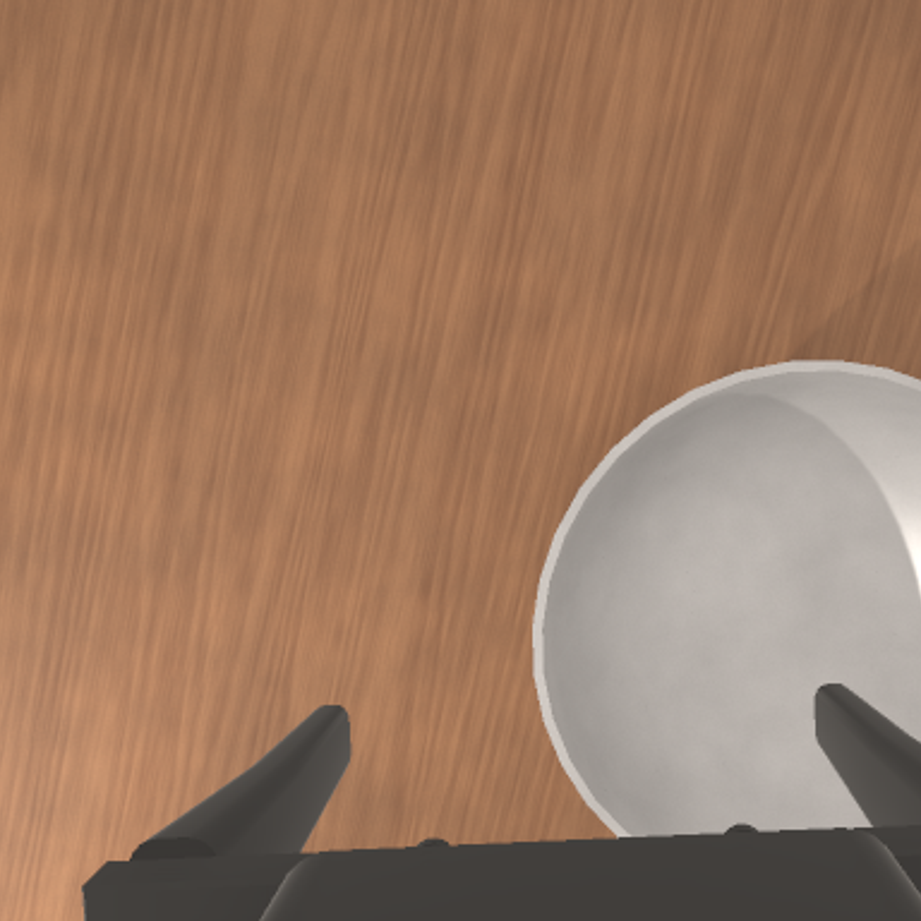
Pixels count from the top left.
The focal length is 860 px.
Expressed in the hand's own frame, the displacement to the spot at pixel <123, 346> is 6.5 inches to the left, 3.1 inches up and 6.4 inches forward.
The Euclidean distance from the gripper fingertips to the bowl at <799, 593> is 7.5 inches.
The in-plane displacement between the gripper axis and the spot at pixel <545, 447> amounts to 0.5 inches to the left and 1.6 inches up.
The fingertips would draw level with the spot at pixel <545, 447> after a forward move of 6.6 inches.
